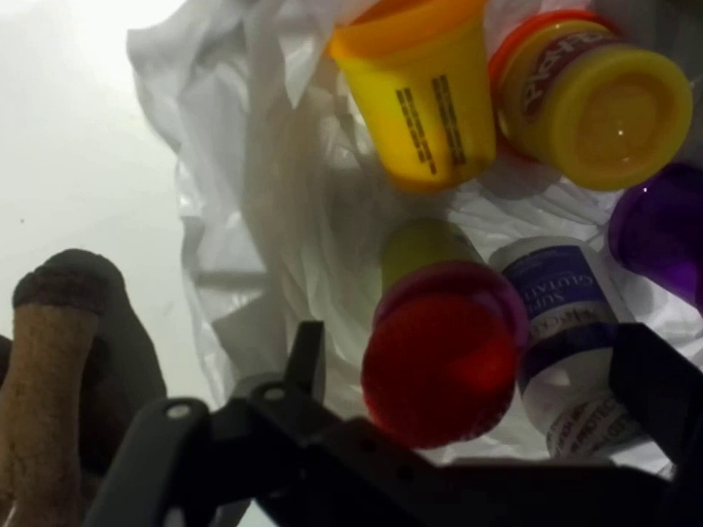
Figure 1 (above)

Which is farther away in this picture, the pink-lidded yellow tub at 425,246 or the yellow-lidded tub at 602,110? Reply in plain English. The pink-lidded yellow tub, I'd say.
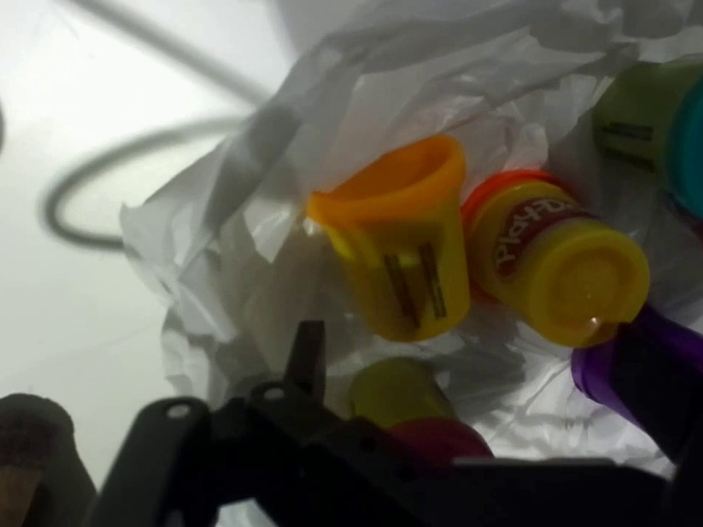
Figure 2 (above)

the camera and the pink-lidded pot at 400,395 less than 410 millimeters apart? yes
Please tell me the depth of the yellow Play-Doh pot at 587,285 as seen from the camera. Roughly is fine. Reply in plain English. Somewhere near 155 millimeters.
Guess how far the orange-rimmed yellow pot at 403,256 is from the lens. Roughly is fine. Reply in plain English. The camera is 156 millimeters from the orange-rimmed yellow pot at 403,256.
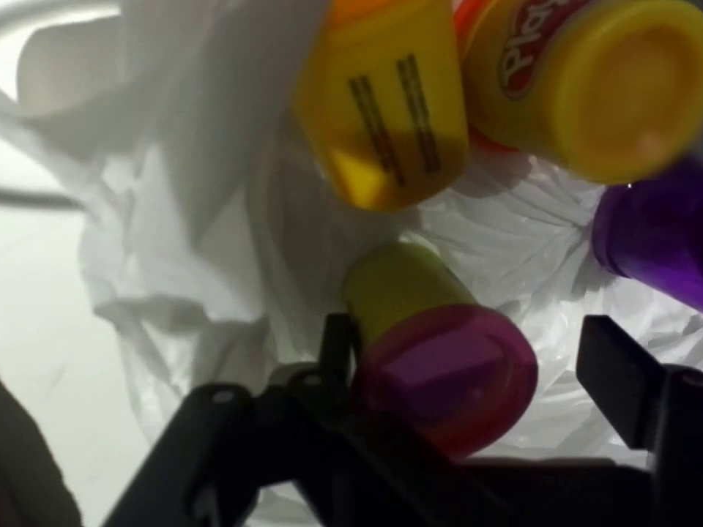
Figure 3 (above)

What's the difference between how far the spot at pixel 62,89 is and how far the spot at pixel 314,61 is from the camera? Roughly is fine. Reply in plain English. Looks like 29 millimeters.
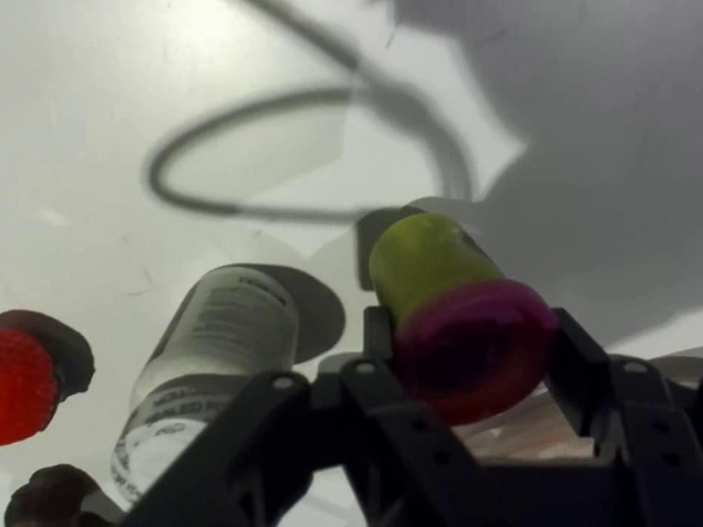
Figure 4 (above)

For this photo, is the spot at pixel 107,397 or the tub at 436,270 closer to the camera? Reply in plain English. Closer: the tub at 436,270
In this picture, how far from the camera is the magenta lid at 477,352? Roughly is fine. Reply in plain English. About 147 millimeters.
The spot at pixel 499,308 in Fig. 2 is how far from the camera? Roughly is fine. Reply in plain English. Maybe 213 millimeters.
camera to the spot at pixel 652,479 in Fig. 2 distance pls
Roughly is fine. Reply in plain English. Estimated at 90 millimeters.
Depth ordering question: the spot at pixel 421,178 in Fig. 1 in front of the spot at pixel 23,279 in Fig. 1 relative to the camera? yes
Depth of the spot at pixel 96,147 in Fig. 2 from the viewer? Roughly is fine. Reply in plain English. Maybe 175 millimeters.
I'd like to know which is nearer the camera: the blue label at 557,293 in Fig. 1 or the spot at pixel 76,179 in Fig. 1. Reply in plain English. It looks like the blue label at 557,293 in Fig. 1 is nearer.
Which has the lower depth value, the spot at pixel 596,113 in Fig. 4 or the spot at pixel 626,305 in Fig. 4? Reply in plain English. Looks like the spot at pixel 596,113 in Fig. 4.
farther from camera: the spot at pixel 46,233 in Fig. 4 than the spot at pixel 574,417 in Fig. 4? yes
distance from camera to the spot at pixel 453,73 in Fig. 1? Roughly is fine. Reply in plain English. Depth: 148 millimeters.
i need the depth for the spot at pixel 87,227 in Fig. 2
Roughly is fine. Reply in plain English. Its depth is about 184 millimeters.
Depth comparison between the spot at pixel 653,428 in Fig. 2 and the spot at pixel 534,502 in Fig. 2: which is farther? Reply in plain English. The spot at pixel 653,428 in Fig. 2 is the more distant one.
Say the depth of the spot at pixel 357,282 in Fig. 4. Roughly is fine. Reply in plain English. 215 millimeters, roughly.
